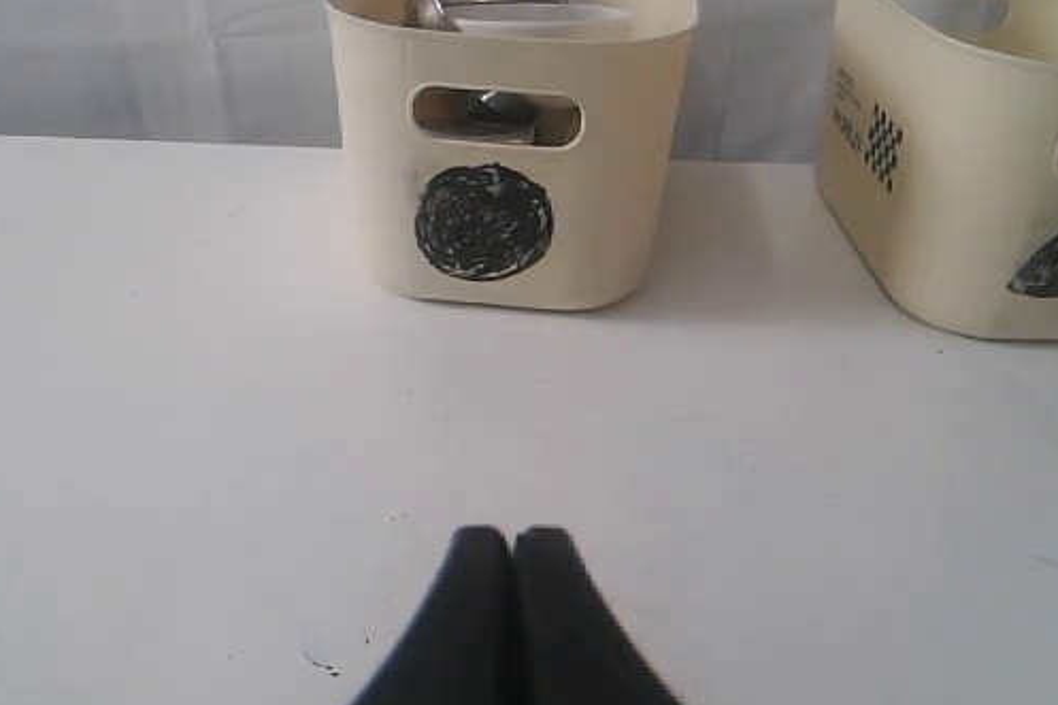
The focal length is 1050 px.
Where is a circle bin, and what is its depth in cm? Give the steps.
Position in the image: (465, 216)
Opposite edges: (339, 105), (674, 126)
Size in the image = sqrt((674 - 339)**2 + (126 - 105)**2) = 336 px
Actual size ~ 18.1 cm
Depth = focal length * actual size / size in the image = 1050 * 18.1 / 336 = 56.6 cm
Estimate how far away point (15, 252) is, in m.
0.638
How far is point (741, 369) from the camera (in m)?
0.541
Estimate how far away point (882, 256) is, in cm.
62.4
